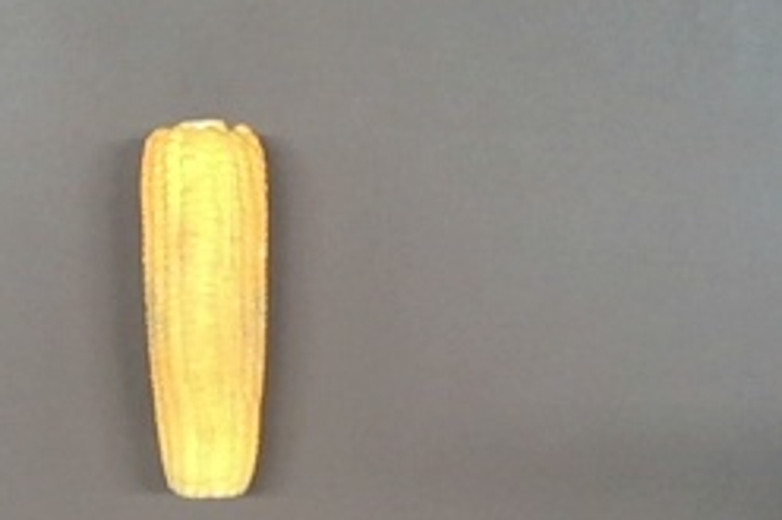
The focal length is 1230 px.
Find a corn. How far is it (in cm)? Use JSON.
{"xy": [200, 165], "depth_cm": 47.6}
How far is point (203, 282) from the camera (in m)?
0.482
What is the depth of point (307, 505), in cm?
55.2
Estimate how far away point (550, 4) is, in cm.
50.9
